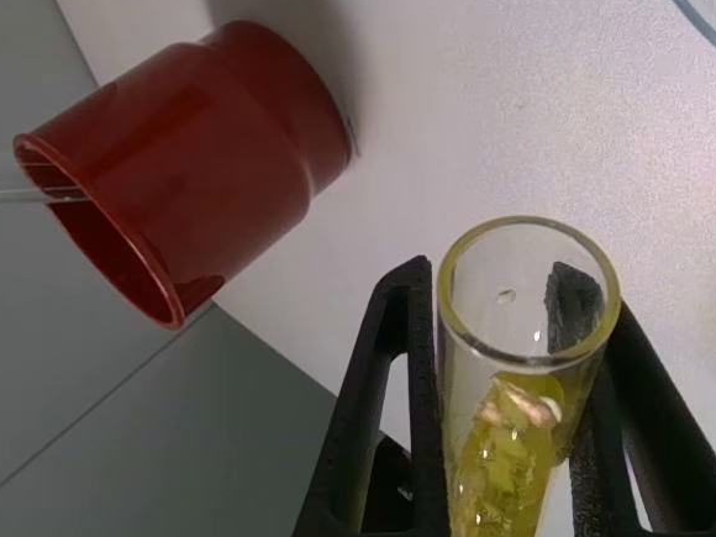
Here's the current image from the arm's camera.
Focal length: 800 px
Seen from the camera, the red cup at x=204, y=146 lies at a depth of 25.8 cm.
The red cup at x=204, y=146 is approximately 7.4 cm in width.
